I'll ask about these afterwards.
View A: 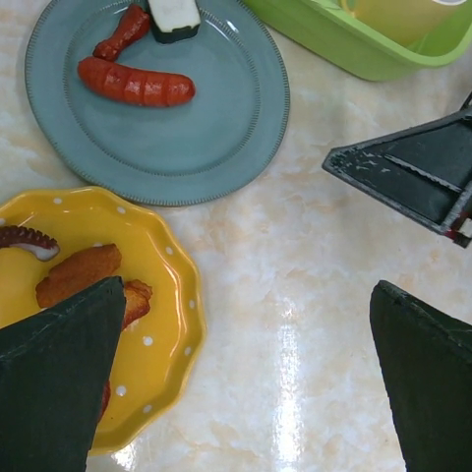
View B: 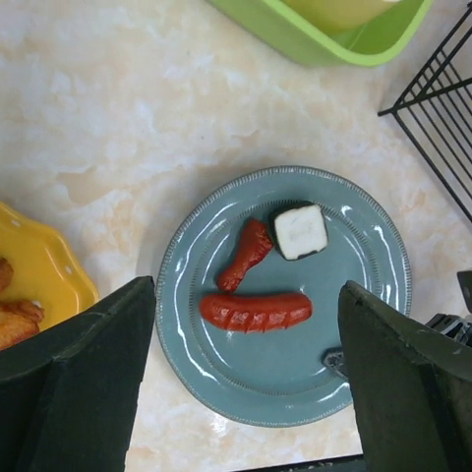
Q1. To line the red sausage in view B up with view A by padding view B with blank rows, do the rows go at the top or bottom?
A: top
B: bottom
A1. B

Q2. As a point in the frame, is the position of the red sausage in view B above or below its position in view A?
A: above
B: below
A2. B

